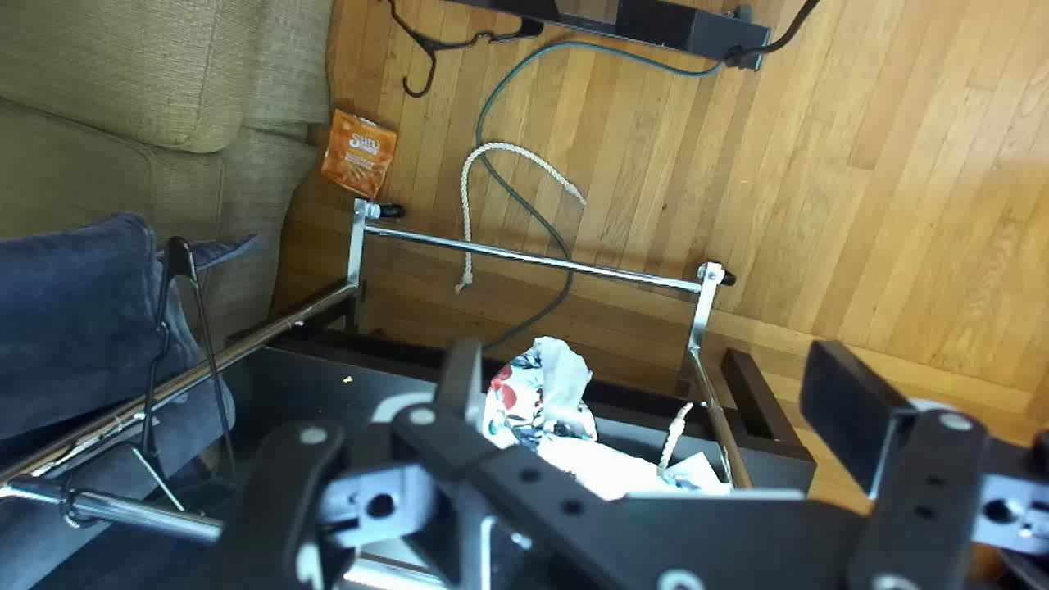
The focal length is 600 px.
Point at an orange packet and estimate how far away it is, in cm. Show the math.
Position in the image: (358, 154)
Edges: (343, 188), (368, 120)
Size in pixels = √((368 − 343)² + (188 − 120)²) = 72 px
True size ≈ 15.4 cm
Depth = focal length × true size ÷ size in pixels = 600 × 15.4 ÷ 72 = 128.3 cm
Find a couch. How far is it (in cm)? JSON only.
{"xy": [123, 73], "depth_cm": 83.9}
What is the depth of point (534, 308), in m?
1.32
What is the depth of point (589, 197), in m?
1.25
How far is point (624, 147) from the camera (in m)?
1.22
